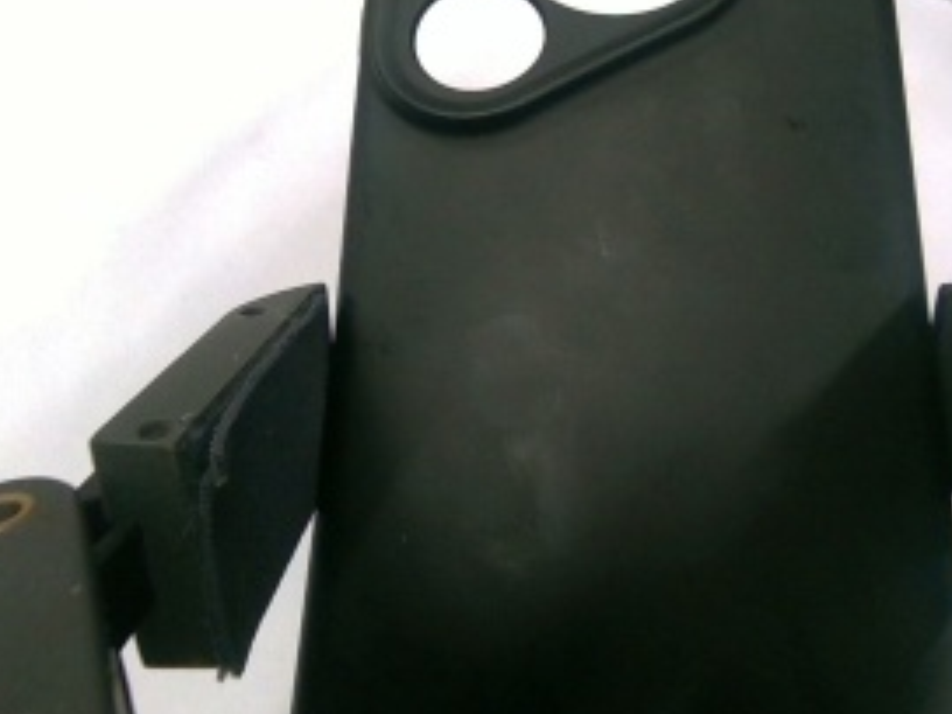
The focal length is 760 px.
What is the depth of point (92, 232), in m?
0.191
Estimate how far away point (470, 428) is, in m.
0.089
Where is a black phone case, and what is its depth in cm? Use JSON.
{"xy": [635, 540], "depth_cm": 8.4}
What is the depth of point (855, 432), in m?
0.086
